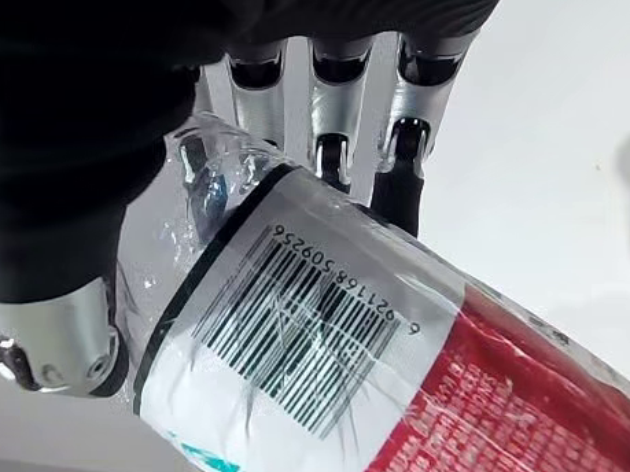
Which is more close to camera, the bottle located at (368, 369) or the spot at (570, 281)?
The bottle located at (368, 369)

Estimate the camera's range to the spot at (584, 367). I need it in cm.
9.0 centimetres

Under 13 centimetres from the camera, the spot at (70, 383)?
Yes

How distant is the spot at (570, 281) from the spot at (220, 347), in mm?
209 millimetres

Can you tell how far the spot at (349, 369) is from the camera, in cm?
7.9 centimetres

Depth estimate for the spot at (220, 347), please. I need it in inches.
3.2 inches

